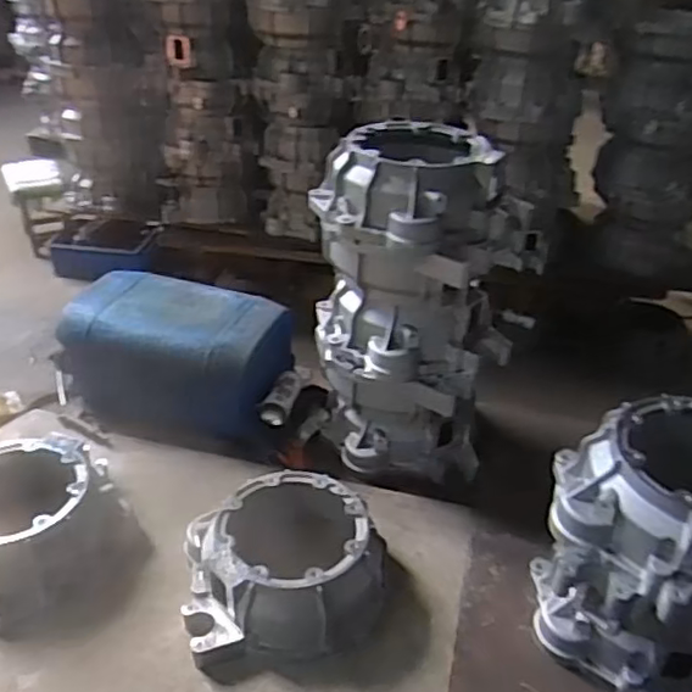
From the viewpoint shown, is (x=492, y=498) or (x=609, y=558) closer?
(x=609, y=558)

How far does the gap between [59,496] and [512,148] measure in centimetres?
180.7

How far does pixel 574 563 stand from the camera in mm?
966

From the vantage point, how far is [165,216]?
2.779 metres

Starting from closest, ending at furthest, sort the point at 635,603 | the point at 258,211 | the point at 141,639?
1. the point at 635,603
2. the point at 141,639
3. the point at 258,211

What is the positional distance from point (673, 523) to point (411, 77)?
6.198 ft

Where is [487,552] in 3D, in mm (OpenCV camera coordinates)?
(261, 380, 1313)

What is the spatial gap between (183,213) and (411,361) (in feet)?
5.652

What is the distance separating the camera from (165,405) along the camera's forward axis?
151.6 cm

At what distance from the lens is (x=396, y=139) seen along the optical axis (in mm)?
1392

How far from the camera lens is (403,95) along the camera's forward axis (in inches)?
94.69

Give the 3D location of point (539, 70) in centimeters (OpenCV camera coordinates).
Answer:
(60.1, -85.9, 222.1)

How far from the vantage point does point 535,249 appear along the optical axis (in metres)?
2.627

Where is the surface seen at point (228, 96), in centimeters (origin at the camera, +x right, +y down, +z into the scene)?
(-41.8, -88.5, 253.4)

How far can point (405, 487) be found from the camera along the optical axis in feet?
4.941

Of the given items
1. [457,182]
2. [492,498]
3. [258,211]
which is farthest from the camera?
[258,211]

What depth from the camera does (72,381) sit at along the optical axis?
1.672 meters

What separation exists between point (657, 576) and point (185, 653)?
2.267 feet

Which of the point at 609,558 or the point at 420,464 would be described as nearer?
the point at 609,558

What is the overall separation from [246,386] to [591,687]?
2.719 feet

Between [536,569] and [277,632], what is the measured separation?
0.475 meters

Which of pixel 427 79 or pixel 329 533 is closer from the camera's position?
pixel 329 533

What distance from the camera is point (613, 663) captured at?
1080 millimetres
